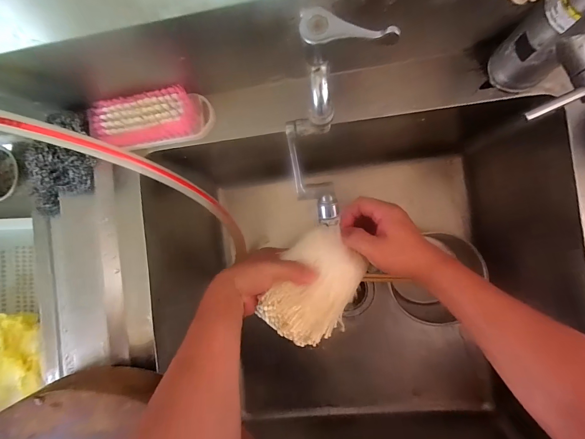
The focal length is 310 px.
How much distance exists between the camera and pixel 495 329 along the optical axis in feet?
0.99

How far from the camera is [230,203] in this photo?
2.482 feet

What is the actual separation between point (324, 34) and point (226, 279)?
0.27 m

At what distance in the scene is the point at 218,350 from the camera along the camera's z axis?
317 millimetres

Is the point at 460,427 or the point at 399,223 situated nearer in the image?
the point at 399,223

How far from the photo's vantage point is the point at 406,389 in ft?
2.13

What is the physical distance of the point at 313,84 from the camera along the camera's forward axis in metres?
0.26

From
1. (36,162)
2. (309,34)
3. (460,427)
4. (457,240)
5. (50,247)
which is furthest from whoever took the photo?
(460,427)

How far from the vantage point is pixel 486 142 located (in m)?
0.53

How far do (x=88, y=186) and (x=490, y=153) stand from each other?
60.5cm

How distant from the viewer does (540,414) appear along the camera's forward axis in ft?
0.94

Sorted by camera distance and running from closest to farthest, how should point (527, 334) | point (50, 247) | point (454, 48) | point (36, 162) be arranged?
point (527, 334) → point (454, 48) → point (36, 162) → point (50, 247)

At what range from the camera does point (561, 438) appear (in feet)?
0.89

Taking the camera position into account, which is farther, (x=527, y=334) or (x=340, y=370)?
(x=340, y=370)

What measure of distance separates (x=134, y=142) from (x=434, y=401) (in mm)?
702

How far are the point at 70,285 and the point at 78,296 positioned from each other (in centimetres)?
1.8

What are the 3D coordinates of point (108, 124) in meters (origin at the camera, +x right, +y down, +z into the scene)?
(-0.217, -0.112, 0.370)

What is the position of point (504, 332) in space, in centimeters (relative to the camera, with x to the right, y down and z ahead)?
(20.0, 10.6, 29.6)

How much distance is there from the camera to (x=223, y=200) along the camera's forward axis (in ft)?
2.42

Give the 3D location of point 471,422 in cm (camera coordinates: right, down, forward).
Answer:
(33.4, 38.0, 58.8)

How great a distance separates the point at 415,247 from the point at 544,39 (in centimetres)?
21.3

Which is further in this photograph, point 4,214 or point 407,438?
point 4,214

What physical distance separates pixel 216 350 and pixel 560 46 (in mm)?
405
